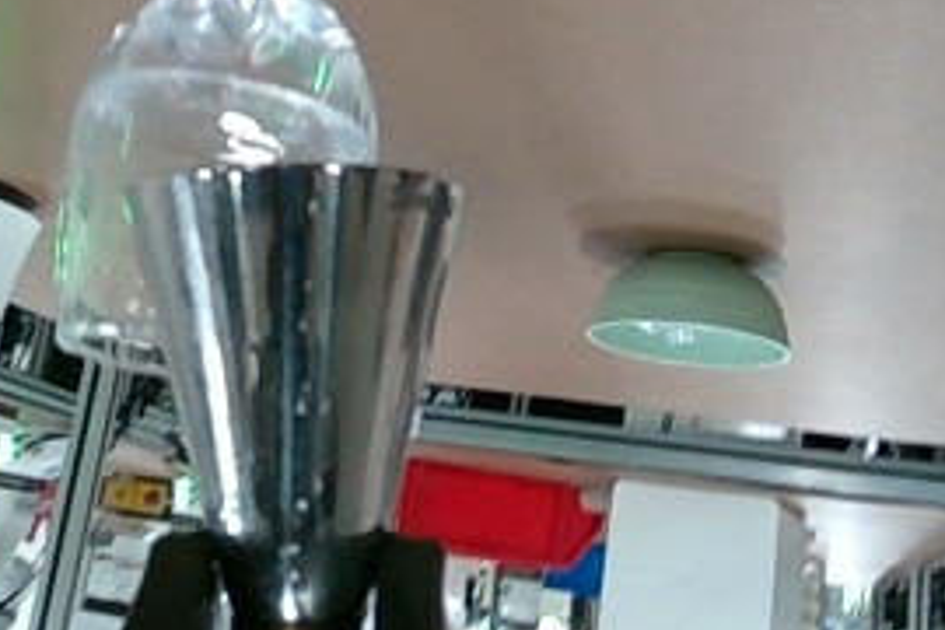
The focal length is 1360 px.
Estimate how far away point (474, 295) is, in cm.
113.6
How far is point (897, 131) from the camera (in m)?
0.646
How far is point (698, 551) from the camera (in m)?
2.187
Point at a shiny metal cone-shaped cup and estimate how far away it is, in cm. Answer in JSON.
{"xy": [292, 278], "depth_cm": 15.0}
